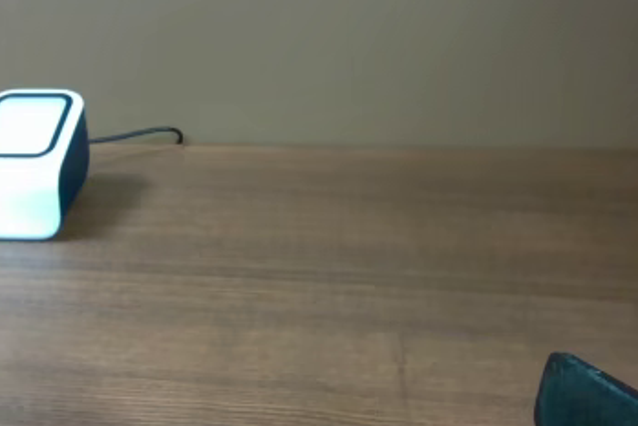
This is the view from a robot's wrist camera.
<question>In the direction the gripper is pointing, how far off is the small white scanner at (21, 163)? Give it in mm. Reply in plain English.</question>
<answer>350mm along the approach axis.</answer>
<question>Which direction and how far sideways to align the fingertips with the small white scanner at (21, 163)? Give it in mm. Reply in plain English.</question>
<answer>Should be 185mm to the left.</answer>
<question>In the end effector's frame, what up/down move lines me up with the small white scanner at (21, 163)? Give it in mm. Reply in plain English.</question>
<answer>You'd move 123mm down.</answer>
